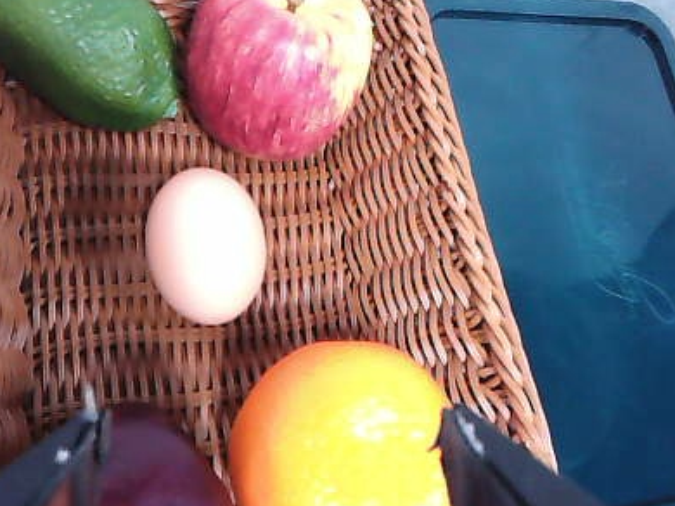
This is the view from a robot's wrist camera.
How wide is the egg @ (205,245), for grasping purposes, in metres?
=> 0.043 m
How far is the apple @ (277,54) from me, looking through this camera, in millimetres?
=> 276 mm
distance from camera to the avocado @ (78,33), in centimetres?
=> 27.7 cm
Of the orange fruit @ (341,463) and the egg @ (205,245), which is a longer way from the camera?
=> The egg
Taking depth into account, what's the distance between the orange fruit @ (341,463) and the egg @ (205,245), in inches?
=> 3.4 in
